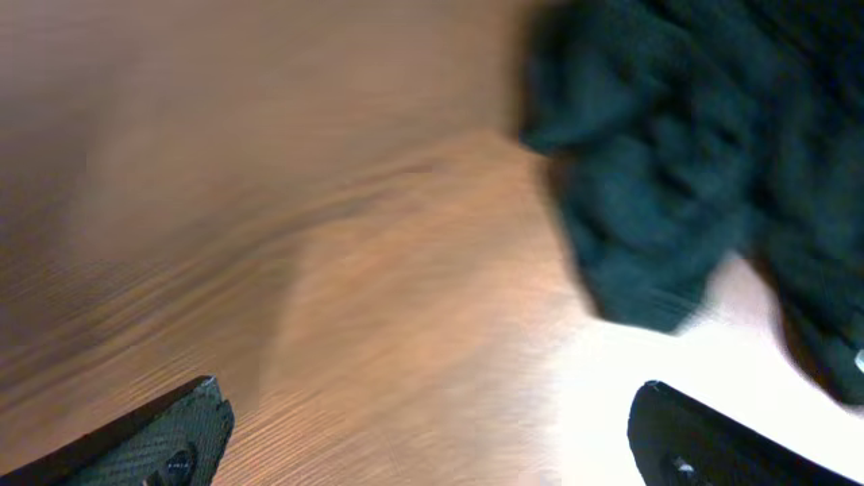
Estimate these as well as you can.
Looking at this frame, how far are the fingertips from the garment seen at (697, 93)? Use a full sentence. The gap between the jaw tips and the garment seen at (697, 93) is about 27.2 centimetres.
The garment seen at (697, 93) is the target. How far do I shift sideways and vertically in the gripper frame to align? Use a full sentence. In the end effector's frame, pointing the fingers straight at the garment seen at (697, 93) calls for a shift of 16.5 centimetres right and 4.3 centimetres up.
